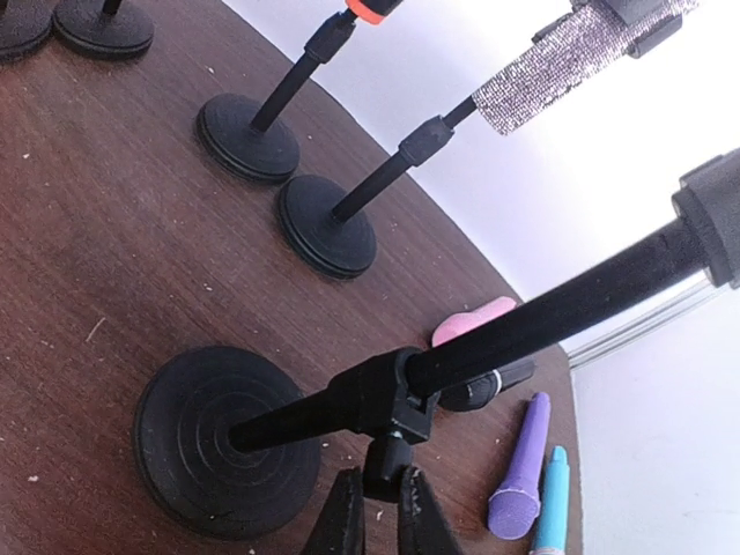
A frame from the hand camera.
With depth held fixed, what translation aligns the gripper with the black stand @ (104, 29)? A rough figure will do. The offset is 250 millimeters to the left and 192 millimeters up.
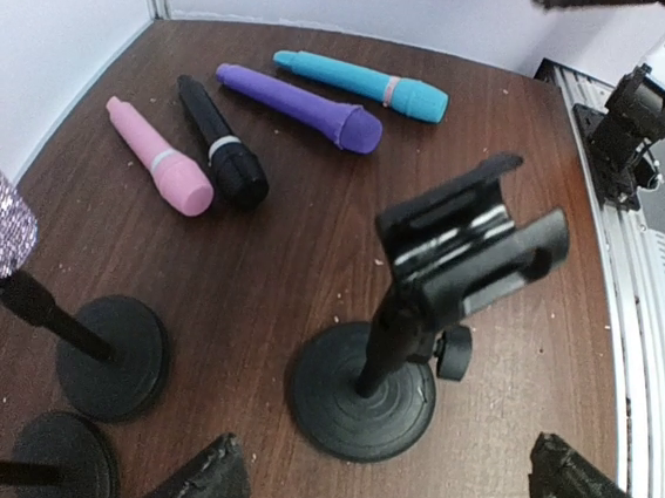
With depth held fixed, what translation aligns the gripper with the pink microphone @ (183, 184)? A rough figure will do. The offset is 186 millimeters to the left and 13 millimeters up.
